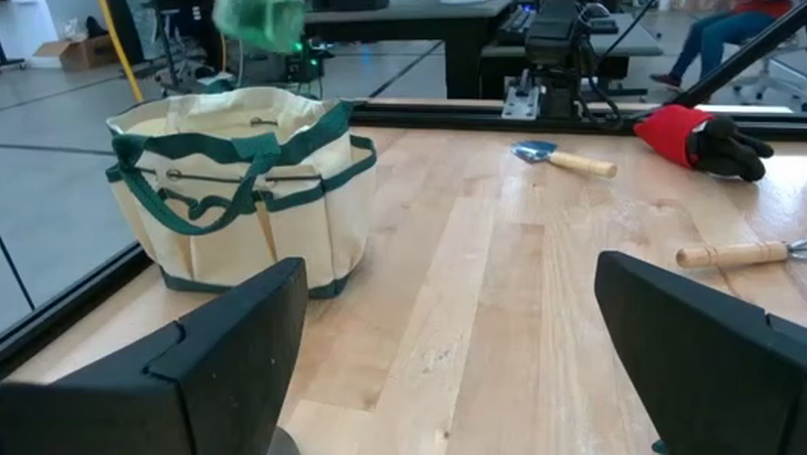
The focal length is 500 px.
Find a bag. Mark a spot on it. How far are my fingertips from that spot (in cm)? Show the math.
Where the fingertips would meet: at (447, 271), depth ≈ 11.0 cm
Bag: at (203, 182), depth ≈ 32.2 cm
Forward = object depth − fingertip depth = 32.2 − 11.0 = 21.2 cm
Right of the fingertips ≈ -14.0 cm
Down from the fingertips ≈ -2.1 cm
Straight-line distance = √(forward² + right² + down²) = √(21.2² + (-14.0)² + (-2.1)²) = 25.5 cm
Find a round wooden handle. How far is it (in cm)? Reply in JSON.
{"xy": [755, 254], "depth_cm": 39.7}
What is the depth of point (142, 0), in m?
4.405
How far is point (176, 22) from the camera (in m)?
4.349
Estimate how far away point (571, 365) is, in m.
0.315
